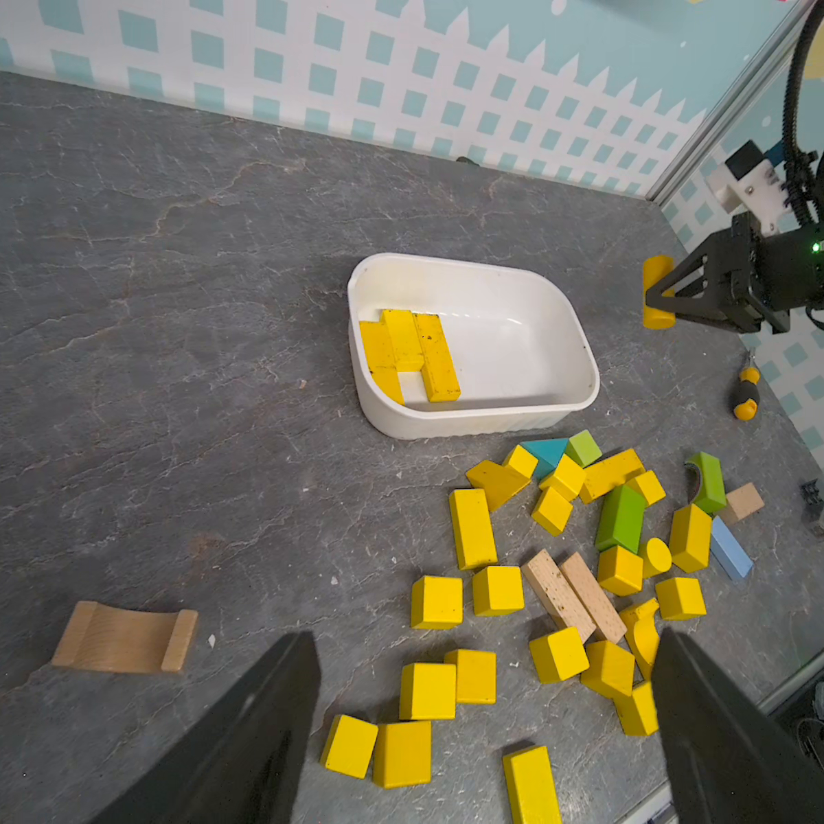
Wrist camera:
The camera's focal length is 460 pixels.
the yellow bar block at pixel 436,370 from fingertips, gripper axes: left by 4.2 cm / down by 8.8 cm / forward by 34.7 cm
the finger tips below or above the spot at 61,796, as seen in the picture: above
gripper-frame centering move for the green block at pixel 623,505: right by 14.1 cm / down by 20.1 cm
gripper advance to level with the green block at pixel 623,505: 29.7 cm
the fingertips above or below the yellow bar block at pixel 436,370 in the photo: below
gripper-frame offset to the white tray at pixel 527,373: right by 5.4 cm / down by 11.9 cm / forward by 41.3 cm
